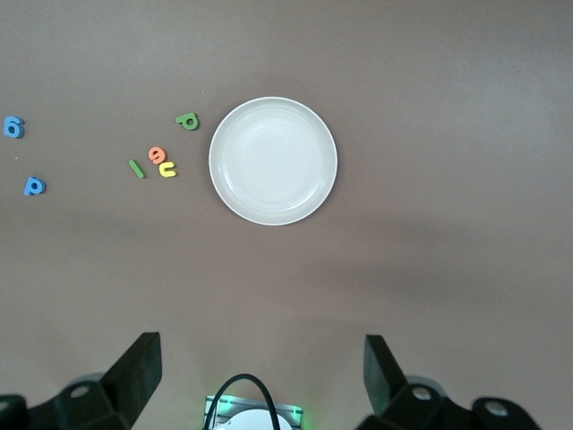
<question>From the camera's viewpoint, is point <137, 25> closer in than point <488, 276>? (Y/N)</question>
<answer>Y</answer>
<question>How far are point <476, 173> and point <40, 380> from each other? Report lengths in centimetres. Round it. Digits only.</question>
<answer>90</answer>
<question>Camera distance of point <82, 261>? Report lengths in centimetres. Round it. Digits only.</question>
<answer>61</answer>
<question>I want to know how far point <40, 380> is from the camera. Report lengths in centimetres. Round it. Digits only.</question>
<answer>68</answer>
<question>Depth estimate for point <476, 173>, please. Report lengths in centimetres. Round it. Digits only.</question>
<answer>56</answer>
<question>I'd like the distance from the camera to point <246, 282>. Report lengths in centimetres. Round it. Digits only.</question>
<answer>62</answer>
